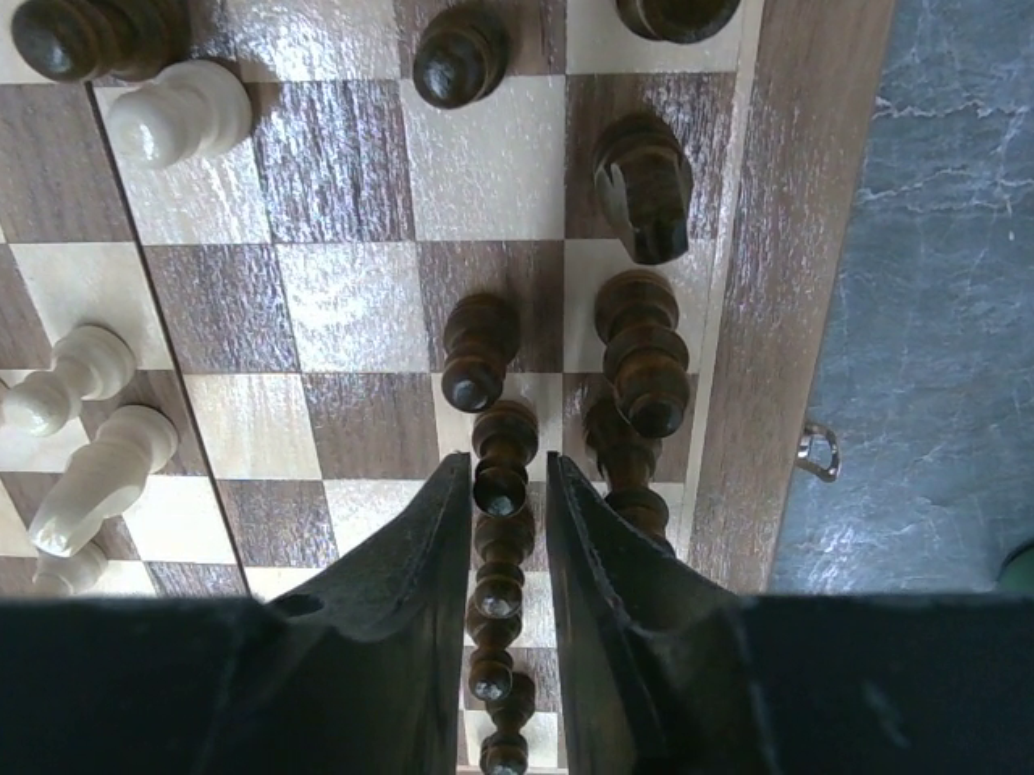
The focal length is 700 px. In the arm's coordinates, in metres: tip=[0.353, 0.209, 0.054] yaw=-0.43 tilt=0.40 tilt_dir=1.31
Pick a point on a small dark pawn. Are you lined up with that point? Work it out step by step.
Small dark pawn: pixel (647, 364)
Where the gripper would land: (507, 471)
Gap right in the image ~ 0.025 m
Gap up in the image ~ 0.035 m
Image right, in the arm's axes = (cos(yaw), sin(yaw)) = (cos(-0.43), sin(-0.43)) = (0.909, -0.417)
Image up, in the arm's axes = (-sin(yaw), cos(yaw)) = (0.417, 0.909)
Move = gap right * image right + gap up * image up = 0.025 * (0.909, -0.417) + 0.035 * (0.417, 0.909) = (0.037, 0.021) m
Goal = tip + move = (0.353, 0.209) + (0.037, 0.021) = (0.390, 0.230) m
Length of the move = sqrt(0.037**2 + 0.021**2) = 0.043 m
Lined up (within 0.02 m)? 0.043 >= 0.02, so no
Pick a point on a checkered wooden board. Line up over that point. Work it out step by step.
Checkered wooden board: pixel (275, 262)
Where the gripper would land: (507, 471)
Gap right in the image ~ -0.049 m
Gap up in the image ~ 0.041 m
Image right, in the arm's axes = (cos(yaw), sin(yaw)) = (cos(-0.43), sin(-0.43)) = (0.909, -0.417)
Image up, in the arm's axes = (-sin(yaw), cos(yaw)) = (0.417, 0.909)
Move = gap right * image right + gap up * image up = -0.049 * (0.909, -0.417) + 0.041 * (0.417, 0.909) = (-0.027, 0.058) m
Goal = tip + move = (0.353, 0.209) + (-0.027, 0.058) = (0.326, 0.267) m
Length of the move = sqrt((-0.027)**2 + 0.058**2) = 0.064 m
Lined up to begin with (within 0.02 m)? 0.064 >= 0.02, so no
